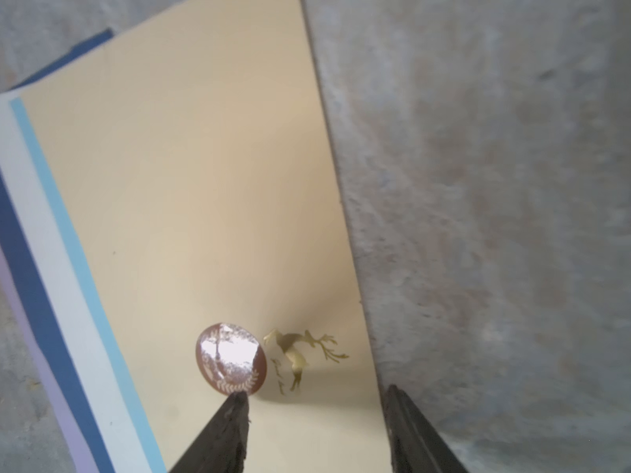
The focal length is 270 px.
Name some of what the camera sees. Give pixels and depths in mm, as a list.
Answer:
- gold deer [290,342]: 101 mm

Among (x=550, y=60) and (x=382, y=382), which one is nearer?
(x=550, y=60)

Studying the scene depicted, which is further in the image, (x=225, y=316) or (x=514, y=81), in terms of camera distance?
(x=225, y=316)

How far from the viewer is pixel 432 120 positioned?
7.4cm

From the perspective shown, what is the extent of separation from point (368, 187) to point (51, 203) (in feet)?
0.478

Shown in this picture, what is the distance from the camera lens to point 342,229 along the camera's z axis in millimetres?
87

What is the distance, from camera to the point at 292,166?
0.088 metres

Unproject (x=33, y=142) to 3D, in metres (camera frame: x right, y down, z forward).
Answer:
(-0.126, -0.039, 0.120)

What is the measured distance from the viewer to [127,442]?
150mm

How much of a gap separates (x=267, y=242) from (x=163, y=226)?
45 mm

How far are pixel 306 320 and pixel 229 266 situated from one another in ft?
0.116

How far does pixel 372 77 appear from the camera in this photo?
0.250ft

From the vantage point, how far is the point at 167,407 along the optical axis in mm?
131

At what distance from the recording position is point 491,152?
71mm

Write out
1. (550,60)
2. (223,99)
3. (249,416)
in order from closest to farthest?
(550,60) < (223,99) < (249,416)

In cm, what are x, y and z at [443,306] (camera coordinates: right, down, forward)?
(4.0, 2.1, 8.2)

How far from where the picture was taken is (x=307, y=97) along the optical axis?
82 millimetres

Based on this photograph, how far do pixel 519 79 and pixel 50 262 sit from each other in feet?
0.667
